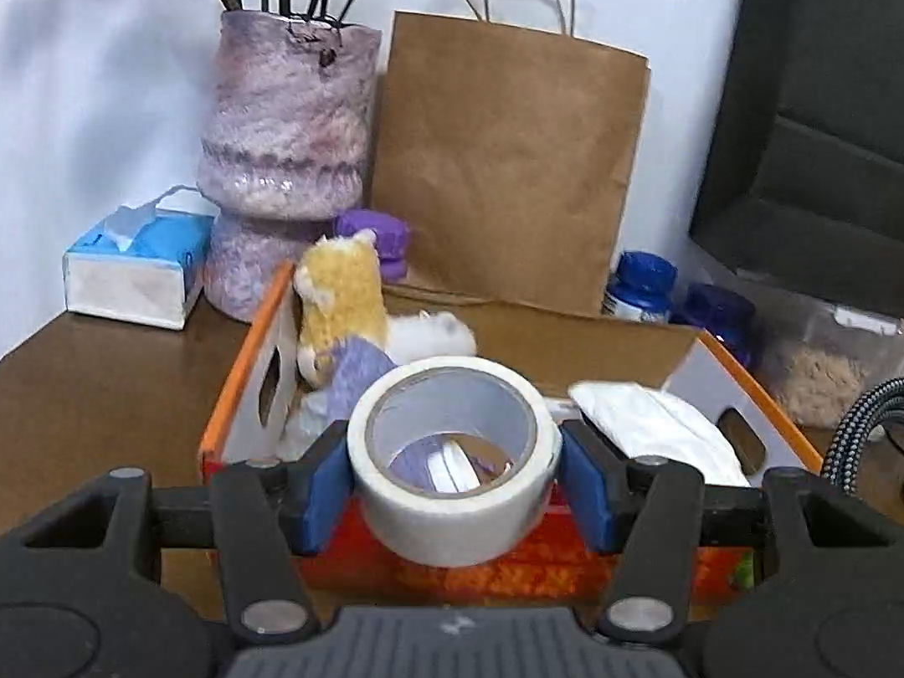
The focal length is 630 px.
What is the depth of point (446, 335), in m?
0.41
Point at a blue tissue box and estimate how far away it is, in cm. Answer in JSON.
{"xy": [138, 267], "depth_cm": 41.6}
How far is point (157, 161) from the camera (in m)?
0.55
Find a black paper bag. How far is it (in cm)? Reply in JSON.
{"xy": [866, 100], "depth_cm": 39.5}
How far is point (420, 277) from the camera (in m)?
0.50
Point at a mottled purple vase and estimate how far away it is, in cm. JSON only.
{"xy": [289, 141], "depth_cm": 41.3}
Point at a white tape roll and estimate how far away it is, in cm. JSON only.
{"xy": [456, 531], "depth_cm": 12.1}
